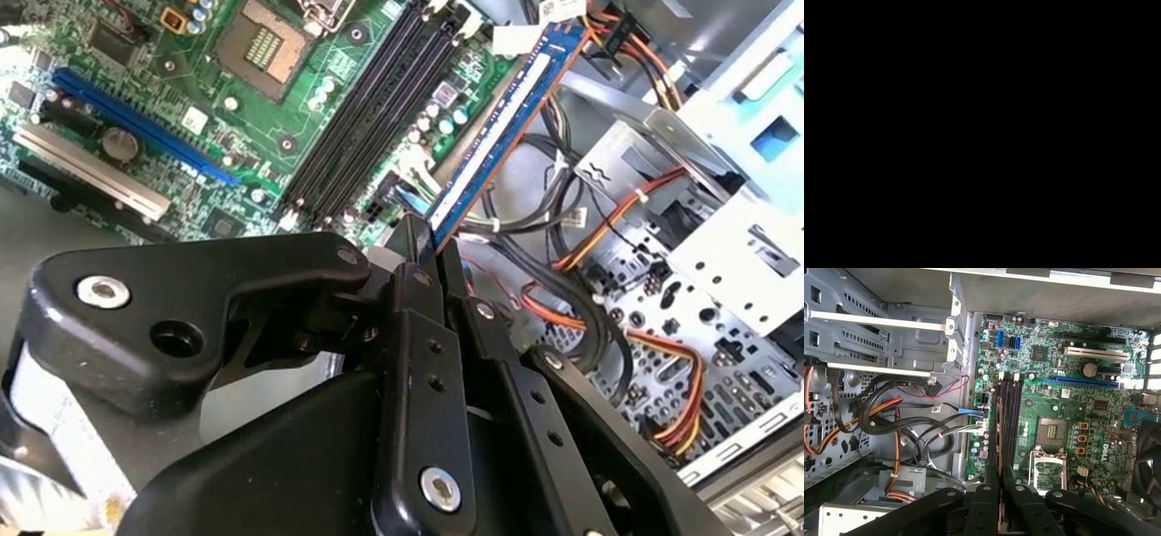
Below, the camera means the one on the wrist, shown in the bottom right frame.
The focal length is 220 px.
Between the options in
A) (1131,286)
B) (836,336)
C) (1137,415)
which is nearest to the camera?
(1131,286)

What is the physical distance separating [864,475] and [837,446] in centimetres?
5.7

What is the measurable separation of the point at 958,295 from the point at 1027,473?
0.26 m

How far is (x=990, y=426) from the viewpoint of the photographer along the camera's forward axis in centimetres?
31.7

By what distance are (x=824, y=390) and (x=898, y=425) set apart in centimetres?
8.3

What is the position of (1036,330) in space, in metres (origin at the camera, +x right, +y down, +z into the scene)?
(0.076, -0.104, 0.308)

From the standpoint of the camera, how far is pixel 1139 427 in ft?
0.91

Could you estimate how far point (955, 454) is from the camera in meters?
0.33

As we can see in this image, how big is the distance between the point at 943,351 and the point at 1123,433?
29.2 cm

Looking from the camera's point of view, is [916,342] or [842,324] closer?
[842,324]

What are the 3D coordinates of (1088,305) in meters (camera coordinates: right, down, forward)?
(0.124, -0.116, 0.256)

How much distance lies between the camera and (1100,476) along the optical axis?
326 mm

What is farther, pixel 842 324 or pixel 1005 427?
pixel 1005 427

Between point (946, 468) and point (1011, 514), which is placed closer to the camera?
point (1011, 514)

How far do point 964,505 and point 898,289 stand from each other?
0.26m

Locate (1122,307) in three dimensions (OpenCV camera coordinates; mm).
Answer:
(162, -112, 253)

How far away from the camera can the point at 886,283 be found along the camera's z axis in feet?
0.80

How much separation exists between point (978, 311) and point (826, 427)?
23.6 cm

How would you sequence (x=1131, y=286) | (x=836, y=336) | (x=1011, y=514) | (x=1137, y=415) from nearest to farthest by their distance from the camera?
1. (x=1011, y=514)
2. (x=1131, y=286)
3. (x=836, y=336)
4. (x=1137, y=415)

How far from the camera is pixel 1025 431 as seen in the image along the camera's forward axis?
1.043 feet

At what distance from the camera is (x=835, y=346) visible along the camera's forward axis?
0.21 m

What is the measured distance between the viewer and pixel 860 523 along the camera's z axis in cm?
18.0

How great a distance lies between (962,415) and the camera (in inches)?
12.63
